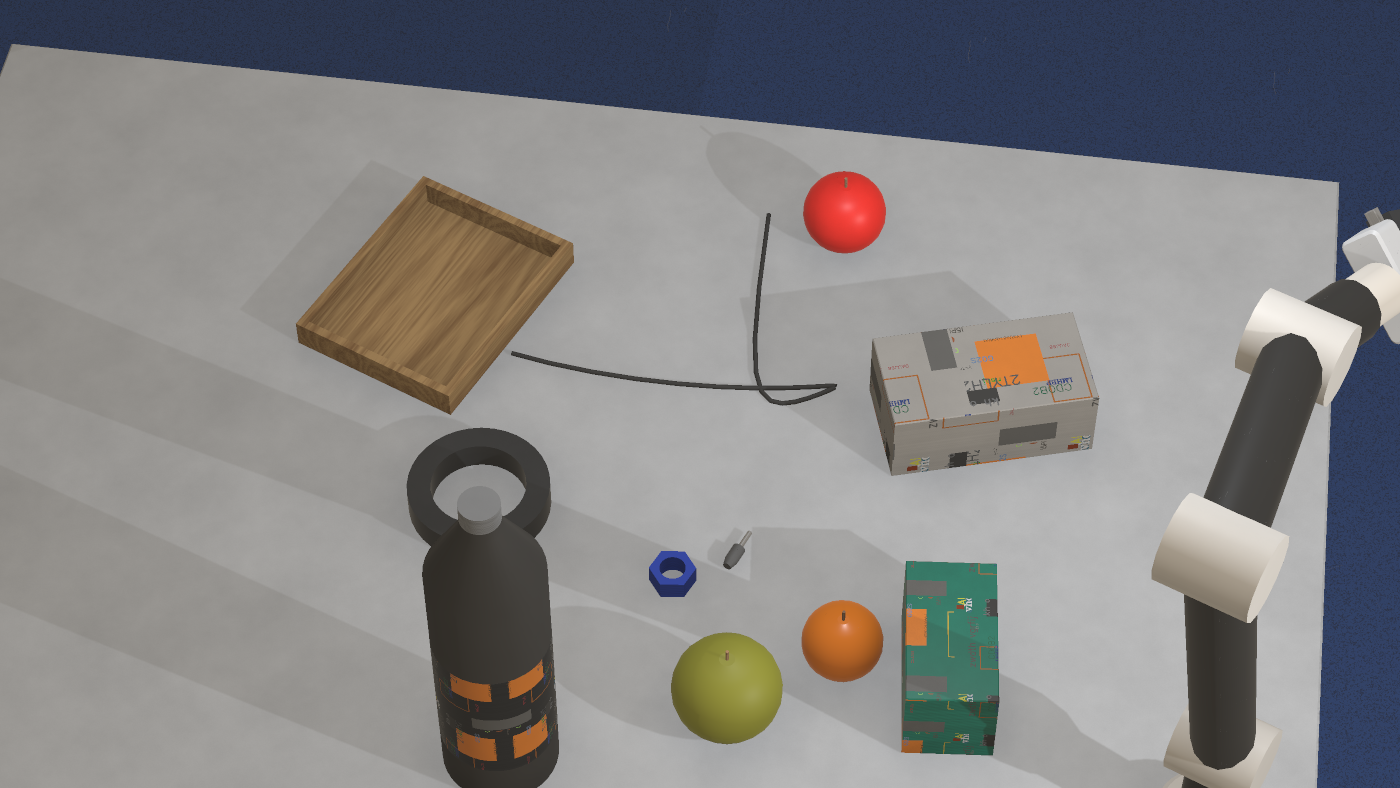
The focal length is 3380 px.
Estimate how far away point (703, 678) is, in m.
2.51
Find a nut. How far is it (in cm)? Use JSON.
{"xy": [672, 563], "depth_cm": 265.0}
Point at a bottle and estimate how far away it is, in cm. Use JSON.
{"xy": [491, 648], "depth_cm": 237.0}
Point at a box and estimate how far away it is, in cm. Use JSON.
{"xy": [983, 393], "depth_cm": 268.0}
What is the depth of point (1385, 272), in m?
2.32
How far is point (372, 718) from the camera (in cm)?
257.1
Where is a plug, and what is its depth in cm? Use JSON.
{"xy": [736, 552], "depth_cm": 265.5}
